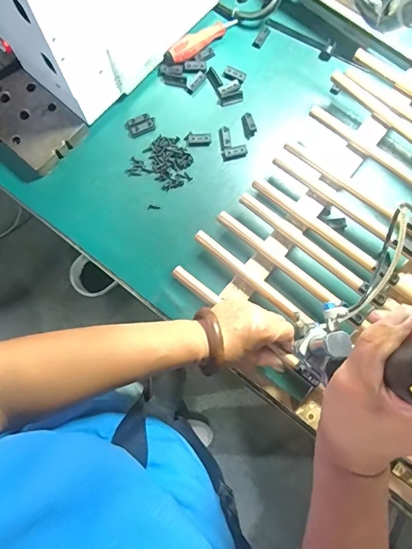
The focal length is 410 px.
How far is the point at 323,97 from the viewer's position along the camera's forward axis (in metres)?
0.643

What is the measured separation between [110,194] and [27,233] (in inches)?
38.40

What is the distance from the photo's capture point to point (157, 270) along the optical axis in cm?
59.6

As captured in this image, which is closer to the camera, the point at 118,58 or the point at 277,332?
the point at 277,332

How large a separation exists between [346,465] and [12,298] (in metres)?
1.413

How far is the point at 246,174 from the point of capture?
0.621 meters

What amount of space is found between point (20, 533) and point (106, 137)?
0.553m

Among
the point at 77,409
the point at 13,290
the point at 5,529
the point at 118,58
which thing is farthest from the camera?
the point at 13,290

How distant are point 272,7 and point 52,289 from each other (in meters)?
1.127

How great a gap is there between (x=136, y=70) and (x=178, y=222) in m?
0.248

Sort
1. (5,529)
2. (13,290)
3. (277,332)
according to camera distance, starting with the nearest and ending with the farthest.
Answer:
(5,529) < (277,332) < (13,290)

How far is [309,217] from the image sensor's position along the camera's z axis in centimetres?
55.9

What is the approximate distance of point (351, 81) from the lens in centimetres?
60.1

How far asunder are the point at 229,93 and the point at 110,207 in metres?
0.261

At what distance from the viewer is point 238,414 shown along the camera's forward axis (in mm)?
1338

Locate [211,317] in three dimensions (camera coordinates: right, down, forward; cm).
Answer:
(0.7, 4.9, 47.0)

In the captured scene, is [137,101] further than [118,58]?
Yes

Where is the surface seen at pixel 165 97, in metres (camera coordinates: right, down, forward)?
(-0.064, -0.281, 0.648)

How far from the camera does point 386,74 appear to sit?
1.978ft

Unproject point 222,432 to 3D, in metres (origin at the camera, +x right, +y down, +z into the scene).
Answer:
(0.054, 0.515, 1.323)

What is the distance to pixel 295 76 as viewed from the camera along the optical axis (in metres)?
0.650

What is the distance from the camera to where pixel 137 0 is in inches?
21.11
